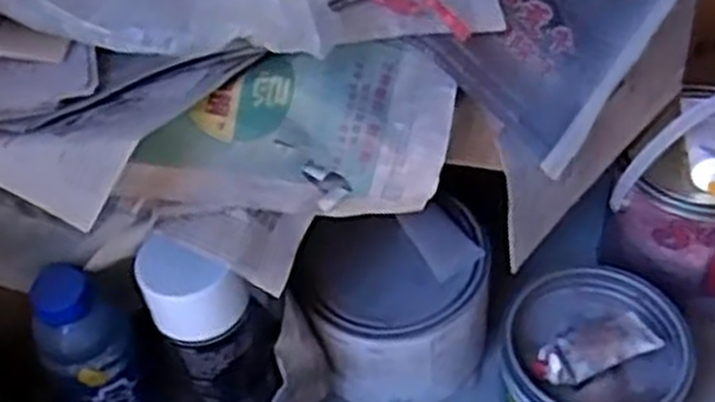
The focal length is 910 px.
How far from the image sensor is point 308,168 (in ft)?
1.822

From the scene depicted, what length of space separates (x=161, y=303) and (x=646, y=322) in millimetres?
406

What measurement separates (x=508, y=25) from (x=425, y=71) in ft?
0.244

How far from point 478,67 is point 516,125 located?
4.4 centimetres

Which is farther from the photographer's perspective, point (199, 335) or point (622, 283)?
point (622, 283)

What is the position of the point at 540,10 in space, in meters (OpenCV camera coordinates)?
(0.125, -0.130, 0.613)

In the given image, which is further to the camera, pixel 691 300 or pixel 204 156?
pixel 691 300

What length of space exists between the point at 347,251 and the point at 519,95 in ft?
0.756

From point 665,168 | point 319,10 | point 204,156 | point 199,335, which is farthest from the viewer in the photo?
point 665,168

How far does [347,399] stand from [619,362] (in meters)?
0.241

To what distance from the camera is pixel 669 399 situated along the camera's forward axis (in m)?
0.700

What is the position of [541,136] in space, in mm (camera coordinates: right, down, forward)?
(116, -41, 566)

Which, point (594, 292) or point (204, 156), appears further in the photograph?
point (594, 292)

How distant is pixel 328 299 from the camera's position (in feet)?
2.394

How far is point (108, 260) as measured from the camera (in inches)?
26.69

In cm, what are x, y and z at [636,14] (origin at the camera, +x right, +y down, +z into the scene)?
(20.2, -13.5, 64.7)

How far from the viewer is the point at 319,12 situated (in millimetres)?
494

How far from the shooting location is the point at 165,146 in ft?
1.763

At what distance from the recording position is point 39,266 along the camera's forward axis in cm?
70.4

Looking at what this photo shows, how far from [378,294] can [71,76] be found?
29.8 centimetres

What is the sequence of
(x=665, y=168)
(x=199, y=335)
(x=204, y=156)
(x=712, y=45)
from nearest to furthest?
(x=204, y=156), (x=199, y=335), (x=665, y=168), (x=712, y=45)

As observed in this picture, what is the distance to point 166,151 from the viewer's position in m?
0.539

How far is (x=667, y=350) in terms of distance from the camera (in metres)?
0.738
